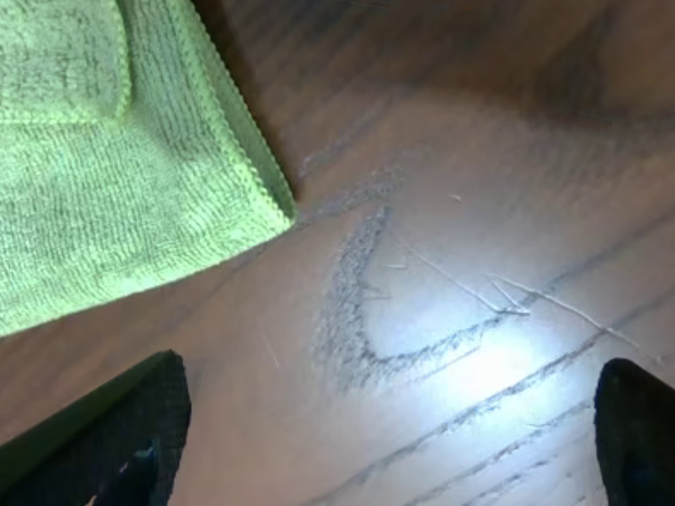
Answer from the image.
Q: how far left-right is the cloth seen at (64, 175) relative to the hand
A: 9.5 cm to the left to line up with the cloth seen at (64, 175).
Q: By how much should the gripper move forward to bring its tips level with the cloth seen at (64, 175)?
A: About 7.7 cm, forward only.
